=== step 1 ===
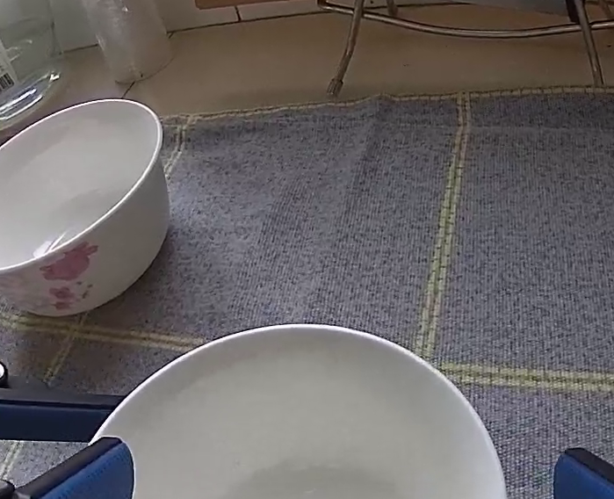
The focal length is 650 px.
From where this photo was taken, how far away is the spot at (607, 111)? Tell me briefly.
Somewhere near 11.3 in.

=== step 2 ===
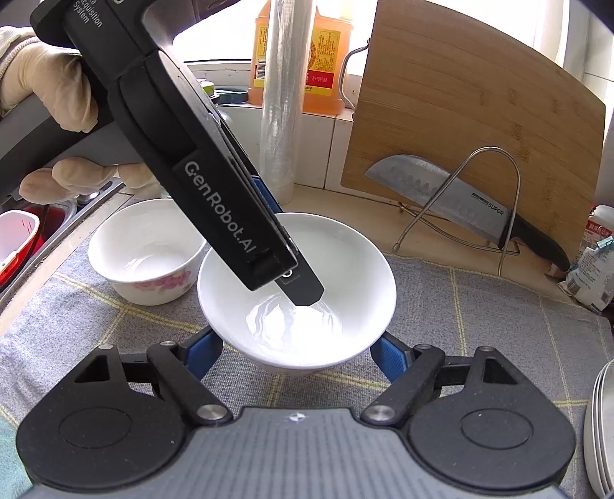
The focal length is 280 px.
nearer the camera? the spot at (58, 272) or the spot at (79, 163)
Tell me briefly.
The spot at (79, 163) is nearer the lens.

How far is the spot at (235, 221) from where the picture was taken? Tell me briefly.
The spot at (235, 221) sits about 3.2 in away.

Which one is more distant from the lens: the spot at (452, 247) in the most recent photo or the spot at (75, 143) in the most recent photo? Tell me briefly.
I'd go with the spot at (452, 247) in the most recent photo.

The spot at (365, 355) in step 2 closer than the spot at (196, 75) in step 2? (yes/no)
Yes

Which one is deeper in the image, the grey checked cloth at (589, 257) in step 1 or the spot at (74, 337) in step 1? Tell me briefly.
The spot at (74, 337) in step 1 sits farther back.

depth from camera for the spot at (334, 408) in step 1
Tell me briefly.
Maybe 6.9 in.

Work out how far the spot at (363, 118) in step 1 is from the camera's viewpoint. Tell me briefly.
Around 12.8 in.

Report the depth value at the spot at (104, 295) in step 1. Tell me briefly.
Around 10.3 in.

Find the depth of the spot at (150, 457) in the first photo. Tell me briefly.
About 6.8 in from the camera.

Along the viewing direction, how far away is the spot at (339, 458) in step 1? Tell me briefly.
Estimated at 7.1 in.

